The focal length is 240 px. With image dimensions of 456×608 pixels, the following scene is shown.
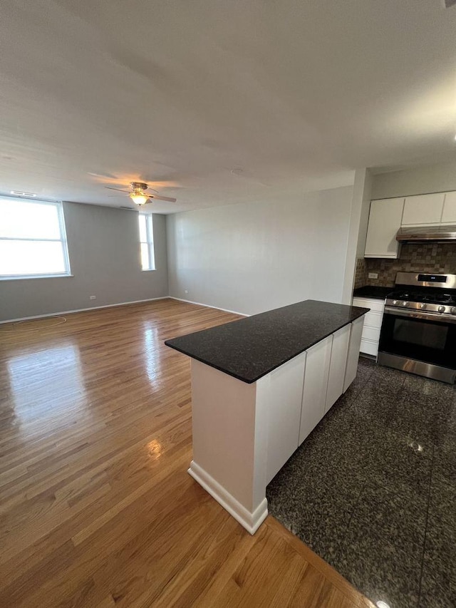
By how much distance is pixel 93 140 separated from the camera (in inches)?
90.7

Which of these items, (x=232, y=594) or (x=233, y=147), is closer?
(x=232, y=594)

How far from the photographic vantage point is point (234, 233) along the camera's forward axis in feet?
18.4

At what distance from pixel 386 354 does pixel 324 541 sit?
8.20 ft

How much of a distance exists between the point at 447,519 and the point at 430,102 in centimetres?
266

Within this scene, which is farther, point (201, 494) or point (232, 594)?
point (201, 494)

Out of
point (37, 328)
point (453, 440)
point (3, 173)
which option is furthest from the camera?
point (37, 328)

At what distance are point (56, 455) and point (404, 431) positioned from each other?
280 cm

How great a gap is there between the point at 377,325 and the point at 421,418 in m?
1.26

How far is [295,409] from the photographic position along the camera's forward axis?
158cm

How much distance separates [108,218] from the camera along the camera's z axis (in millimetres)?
6059

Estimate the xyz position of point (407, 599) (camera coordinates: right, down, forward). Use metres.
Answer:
(0.78, 1.29, 1.05)

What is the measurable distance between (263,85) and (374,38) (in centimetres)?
60

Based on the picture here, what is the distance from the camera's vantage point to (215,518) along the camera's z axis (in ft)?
4.49

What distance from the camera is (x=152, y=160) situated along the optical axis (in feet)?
9.21

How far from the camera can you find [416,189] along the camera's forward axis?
3.07 metres

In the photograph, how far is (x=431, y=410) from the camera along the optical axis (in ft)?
7.63

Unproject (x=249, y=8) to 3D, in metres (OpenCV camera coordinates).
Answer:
(0.09, -1.25, 1.02)

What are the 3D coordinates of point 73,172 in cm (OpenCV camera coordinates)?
(-209, -179, 327)

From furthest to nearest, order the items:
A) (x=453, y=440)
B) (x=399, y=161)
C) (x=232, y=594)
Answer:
1. (x=399, y=161)
2. (x=453, y=440)
3. (x=232, y=594)

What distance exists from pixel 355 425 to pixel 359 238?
93.1 inches

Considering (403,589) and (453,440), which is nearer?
(403,589)

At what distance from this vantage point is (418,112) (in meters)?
1.82
